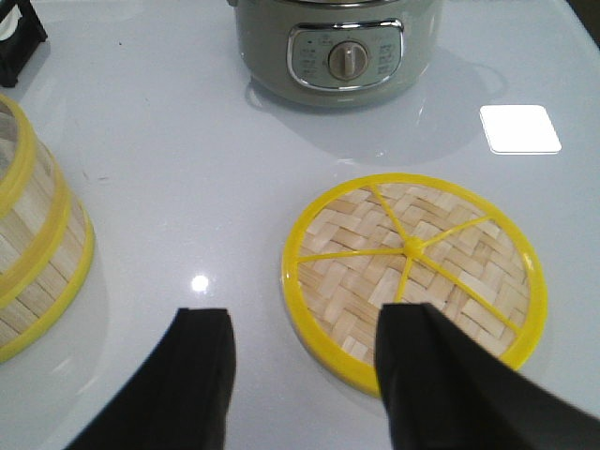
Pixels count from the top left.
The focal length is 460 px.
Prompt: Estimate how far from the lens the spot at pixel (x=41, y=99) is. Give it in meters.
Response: 0.60m.

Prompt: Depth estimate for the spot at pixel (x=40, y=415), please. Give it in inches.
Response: 14in.

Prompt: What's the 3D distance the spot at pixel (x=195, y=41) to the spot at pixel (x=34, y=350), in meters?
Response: 0.47m.

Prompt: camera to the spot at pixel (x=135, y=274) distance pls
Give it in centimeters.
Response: 43cm.

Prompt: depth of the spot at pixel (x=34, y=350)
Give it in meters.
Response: 0.39m.

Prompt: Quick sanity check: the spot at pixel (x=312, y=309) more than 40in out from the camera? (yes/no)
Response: No.

